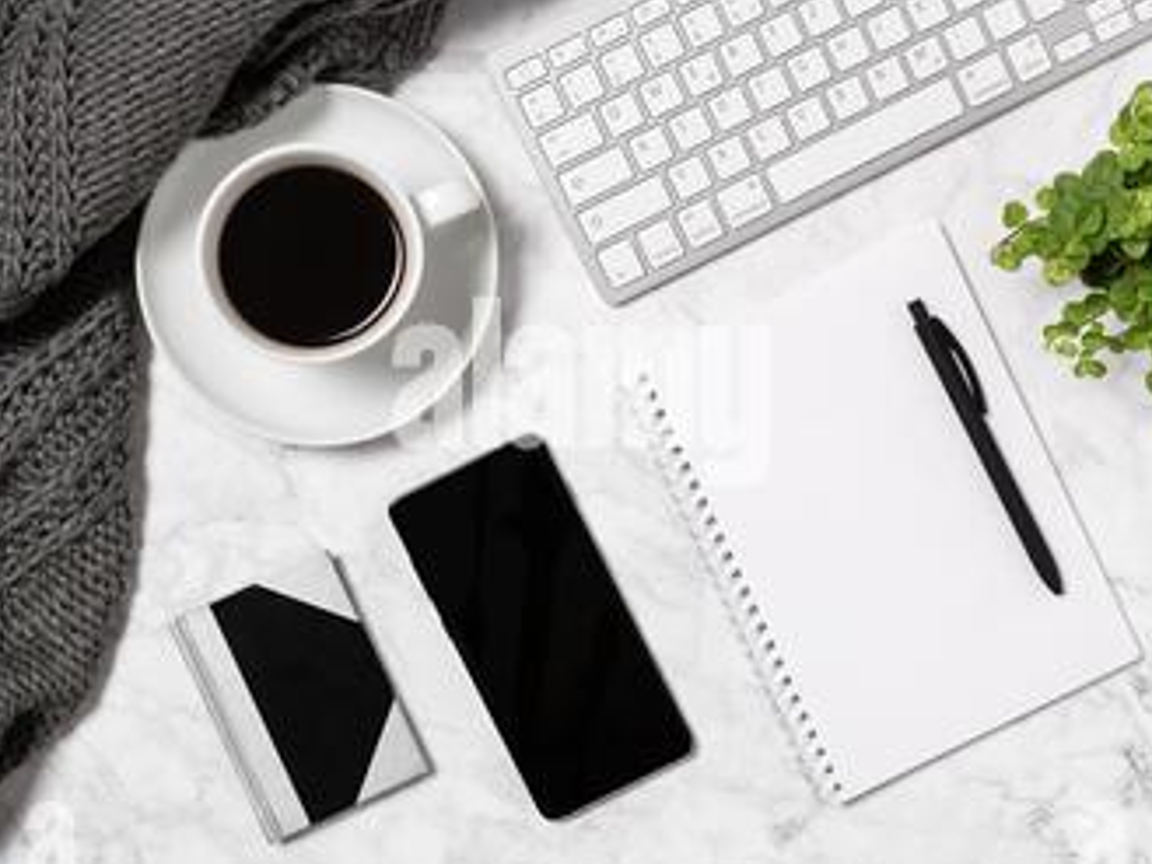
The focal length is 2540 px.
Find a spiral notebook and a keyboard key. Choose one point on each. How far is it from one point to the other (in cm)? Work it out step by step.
Spiral notebook: pixel (880, 526), depth ~ 110.4 cm
Keyboard key: pixel (866, 141), depth ~ 108.9 cm
Gap in the image plane ~ 16.6 cm
Depth gap = 110.4 - 108.9 = 1.5 cm
Distance = sqrt(gap in the image plane**2 + depth gap**2) = sqrt(16.6**2 + 1.5**2) = 16.7 cm
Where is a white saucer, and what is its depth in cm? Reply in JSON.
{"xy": [341, 383], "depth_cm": 107.6}
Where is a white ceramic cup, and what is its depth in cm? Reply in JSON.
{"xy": [411, 243], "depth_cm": 104.0}
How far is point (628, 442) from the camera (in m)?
1.116
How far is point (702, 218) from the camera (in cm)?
108.9
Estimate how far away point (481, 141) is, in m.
1.104
